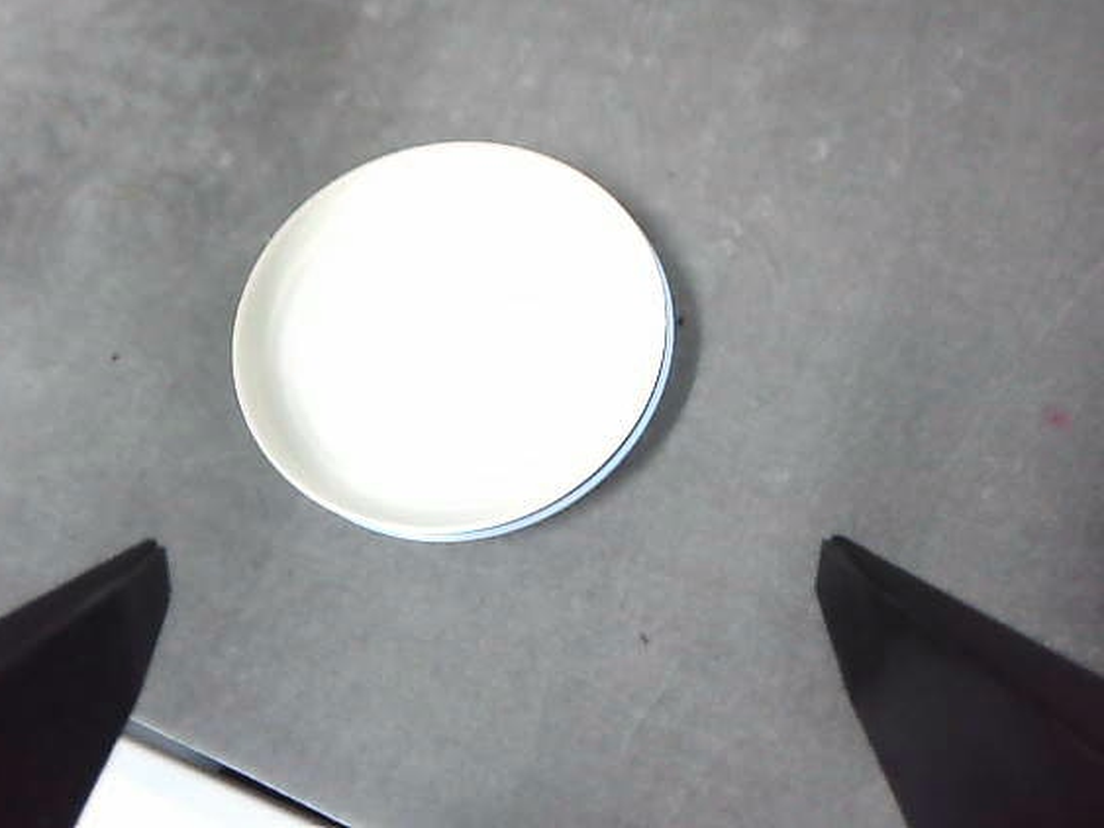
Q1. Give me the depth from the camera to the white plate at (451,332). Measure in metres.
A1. 0.442 m

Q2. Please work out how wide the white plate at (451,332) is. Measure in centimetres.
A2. 20.0 cm

